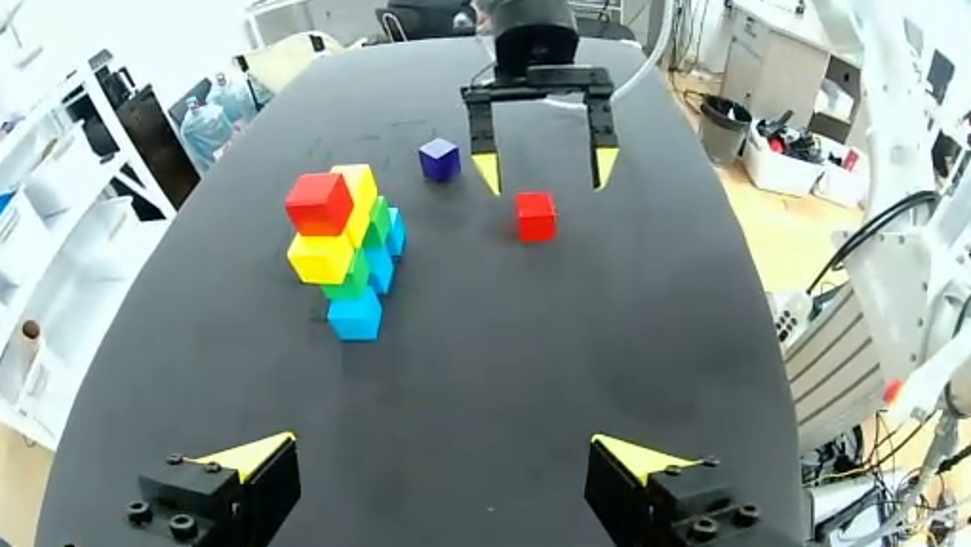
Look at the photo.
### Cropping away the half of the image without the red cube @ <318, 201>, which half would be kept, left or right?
Left.

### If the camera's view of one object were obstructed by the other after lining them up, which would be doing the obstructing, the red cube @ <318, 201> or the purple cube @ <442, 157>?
The red cube.

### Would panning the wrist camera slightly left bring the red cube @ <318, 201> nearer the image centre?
Yes.

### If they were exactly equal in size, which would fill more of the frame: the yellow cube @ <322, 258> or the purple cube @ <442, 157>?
The yellow cube.

